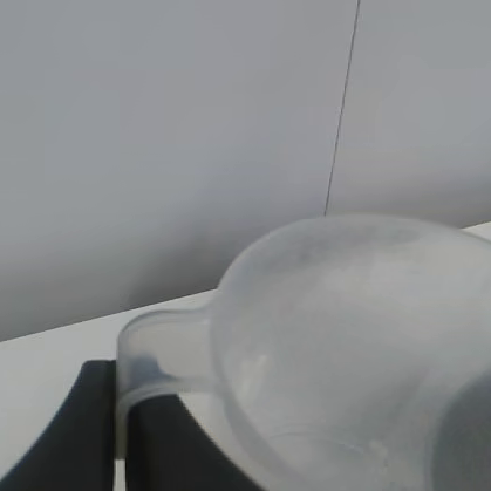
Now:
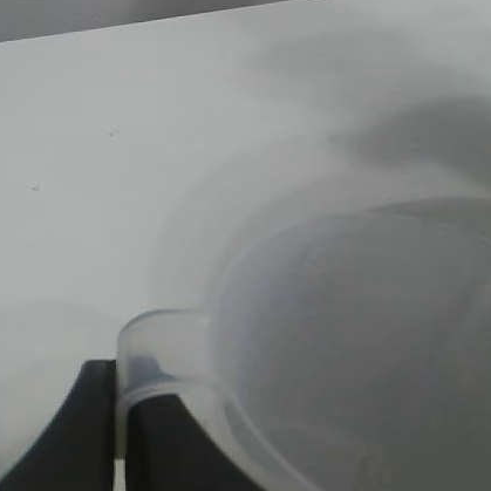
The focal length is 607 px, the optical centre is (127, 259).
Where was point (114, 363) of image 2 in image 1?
on the gripper
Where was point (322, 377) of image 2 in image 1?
out of view
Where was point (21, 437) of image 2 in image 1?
out of view
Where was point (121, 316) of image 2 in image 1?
out of view
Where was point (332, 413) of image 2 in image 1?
out of view
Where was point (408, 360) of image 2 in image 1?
out of view
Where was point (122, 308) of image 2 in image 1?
out of view
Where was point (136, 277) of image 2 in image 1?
out of view
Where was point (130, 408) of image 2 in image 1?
on the gripper
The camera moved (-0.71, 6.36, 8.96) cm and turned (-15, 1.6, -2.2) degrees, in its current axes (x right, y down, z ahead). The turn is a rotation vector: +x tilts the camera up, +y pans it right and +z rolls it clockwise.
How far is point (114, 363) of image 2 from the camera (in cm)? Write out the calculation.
Same point in image 1: it moves with the camera, so can't triangulate
Depth by eye ≈ 11.6 cm
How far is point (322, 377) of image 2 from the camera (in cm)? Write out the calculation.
Same point in image 1: out of view, so can't triangulate
Depth by eye ≈ 19.1 cm
